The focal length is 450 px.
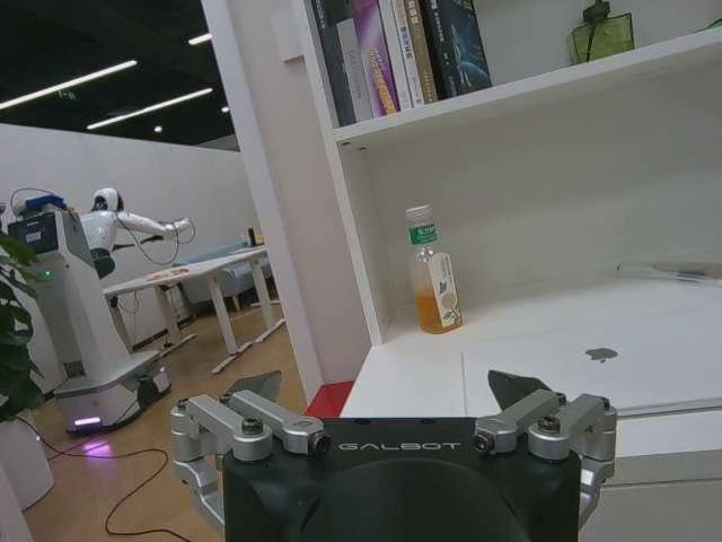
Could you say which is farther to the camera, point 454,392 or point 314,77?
point 314,77

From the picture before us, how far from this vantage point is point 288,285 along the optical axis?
3.132 ft

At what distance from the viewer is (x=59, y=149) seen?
12.103ft

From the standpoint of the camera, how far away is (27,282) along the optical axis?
2350mm

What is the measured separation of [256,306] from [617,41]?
445.9 centimetres

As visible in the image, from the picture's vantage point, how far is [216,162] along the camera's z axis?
19.236 feet

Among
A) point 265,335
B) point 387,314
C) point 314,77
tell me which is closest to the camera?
point 314,77

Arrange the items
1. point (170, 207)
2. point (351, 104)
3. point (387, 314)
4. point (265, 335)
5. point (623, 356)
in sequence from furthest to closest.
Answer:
point (170, 207) → point (265, 335) → point (387, 314) → point (351, 104) → point (623, 356)

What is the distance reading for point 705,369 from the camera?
407 millimetres

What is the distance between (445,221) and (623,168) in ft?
1.078

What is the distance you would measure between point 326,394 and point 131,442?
6.005 ft

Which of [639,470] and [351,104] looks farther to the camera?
[351,104]

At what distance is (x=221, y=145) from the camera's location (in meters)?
6.177

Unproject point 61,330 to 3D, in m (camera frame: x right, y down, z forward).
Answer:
(-1.632, 0.280, 2.391)

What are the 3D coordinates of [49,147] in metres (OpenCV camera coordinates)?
(-2.563, -1.071, 3.602)

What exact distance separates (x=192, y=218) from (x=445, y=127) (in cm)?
491.6

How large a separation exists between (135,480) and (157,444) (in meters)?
0.294

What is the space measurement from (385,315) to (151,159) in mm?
4759

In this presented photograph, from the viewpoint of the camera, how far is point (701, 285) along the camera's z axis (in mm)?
645

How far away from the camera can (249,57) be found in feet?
2.859

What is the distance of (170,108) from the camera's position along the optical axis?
606.9 cm

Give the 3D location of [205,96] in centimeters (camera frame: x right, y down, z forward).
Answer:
(-213.3, -247.1, 601.0)

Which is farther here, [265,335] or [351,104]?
[265,335]
